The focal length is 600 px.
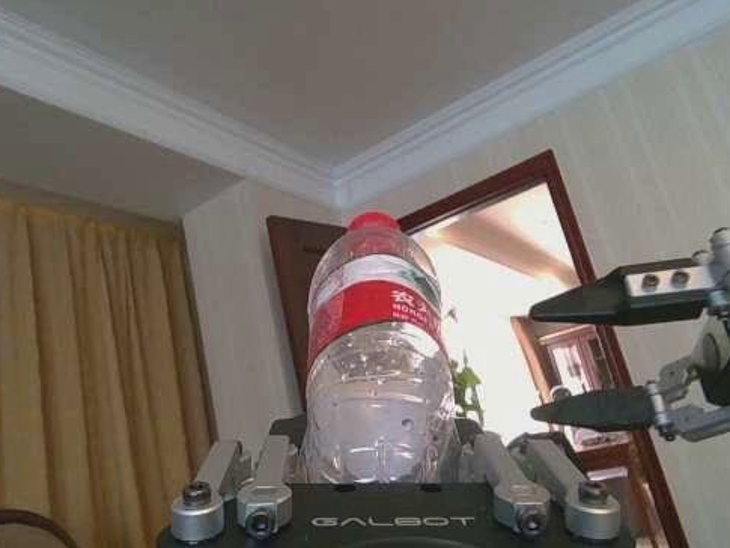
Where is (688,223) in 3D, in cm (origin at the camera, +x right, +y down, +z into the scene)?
(122.6, -19.0, 228.9)

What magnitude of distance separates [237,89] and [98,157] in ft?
1.962

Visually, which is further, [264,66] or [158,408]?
[158,408]

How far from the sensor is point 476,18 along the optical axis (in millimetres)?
2297

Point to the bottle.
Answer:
(375, 363)

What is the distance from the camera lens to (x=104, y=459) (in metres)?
2.429

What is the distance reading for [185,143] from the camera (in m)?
2.311

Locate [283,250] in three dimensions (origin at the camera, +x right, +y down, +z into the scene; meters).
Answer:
(-0.329, -0.093, 2.388)

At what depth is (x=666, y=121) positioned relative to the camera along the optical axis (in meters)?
2.383

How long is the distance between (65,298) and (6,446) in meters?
0.680

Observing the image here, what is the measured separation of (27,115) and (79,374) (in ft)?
3.708

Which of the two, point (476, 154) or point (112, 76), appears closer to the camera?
point (112, 76)

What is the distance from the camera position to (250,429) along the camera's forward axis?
7.754 ft

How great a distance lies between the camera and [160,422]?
274.5 cm

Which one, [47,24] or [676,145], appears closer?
[47,24]

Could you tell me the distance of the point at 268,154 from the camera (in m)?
2.763

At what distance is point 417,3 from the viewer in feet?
7.028

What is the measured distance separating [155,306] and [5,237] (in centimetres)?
76.5
